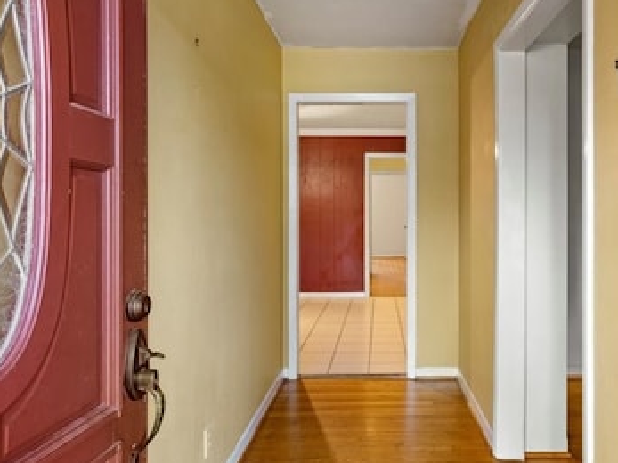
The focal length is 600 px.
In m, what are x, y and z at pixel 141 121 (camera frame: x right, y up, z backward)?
(-0.28, 0.19, -1.09)

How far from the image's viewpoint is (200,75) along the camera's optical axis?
2292 mm

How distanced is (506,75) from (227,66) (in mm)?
1289

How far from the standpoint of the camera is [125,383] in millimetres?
1000

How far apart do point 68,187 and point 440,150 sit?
364cm

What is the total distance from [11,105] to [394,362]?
13.6 feet

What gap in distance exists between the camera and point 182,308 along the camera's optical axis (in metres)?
2.03

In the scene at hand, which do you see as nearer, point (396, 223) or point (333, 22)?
point (333, 22)

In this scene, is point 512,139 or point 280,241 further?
point 280,241

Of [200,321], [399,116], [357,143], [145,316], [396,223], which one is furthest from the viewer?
[396,223]

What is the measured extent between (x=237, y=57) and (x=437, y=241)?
199 cm

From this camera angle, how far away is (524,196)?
2752 mm

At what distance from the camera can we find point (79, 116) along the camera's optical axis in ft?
2.89

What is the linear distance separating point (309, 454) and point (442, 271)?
1.83 metres

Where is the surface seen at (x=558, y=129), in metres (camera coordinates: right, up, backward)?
(1.20, 0.49, -2.77)

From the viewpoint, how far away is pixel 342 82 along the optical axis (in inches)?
167

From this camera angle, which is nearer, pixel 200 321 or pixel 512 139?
pixel 200 321

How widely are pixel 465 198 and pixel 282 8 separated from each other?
160cm

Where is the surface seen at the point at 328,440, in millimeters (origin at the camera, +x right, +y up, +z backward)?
(107, -1076, -3059)

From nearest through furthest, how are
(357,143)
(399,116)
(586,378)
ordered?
(586,378) < (399,116) < (357,143)

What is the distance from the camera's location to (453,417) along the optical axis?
334 centimetres

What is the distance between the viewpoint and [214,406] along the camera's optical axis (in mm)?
2411

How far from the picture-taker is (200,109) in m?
2.28
